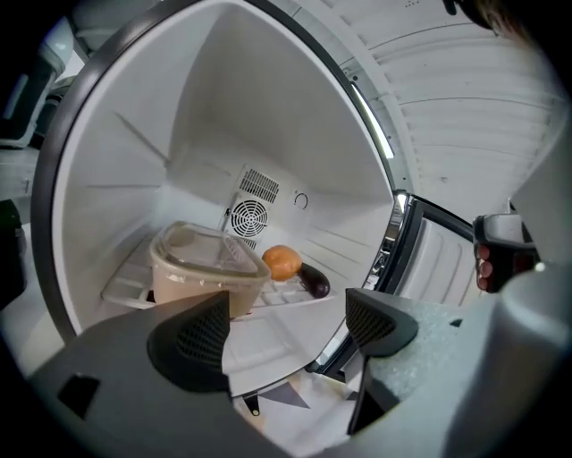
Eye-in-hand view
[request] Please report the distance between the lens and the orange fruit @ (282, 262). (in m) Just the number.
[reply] 0.225
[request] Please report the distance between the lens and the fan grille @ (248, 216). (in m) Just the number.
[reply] 0.275
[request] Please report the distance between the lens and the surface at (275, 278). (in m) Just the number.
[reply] 0.225
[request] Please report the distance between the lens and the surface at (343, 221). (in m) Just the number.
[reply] 0.310
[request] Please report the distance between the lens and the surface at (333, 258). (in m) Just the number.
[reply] 0.307
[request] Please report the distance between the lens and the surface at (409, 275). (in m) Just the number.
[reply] 0.193
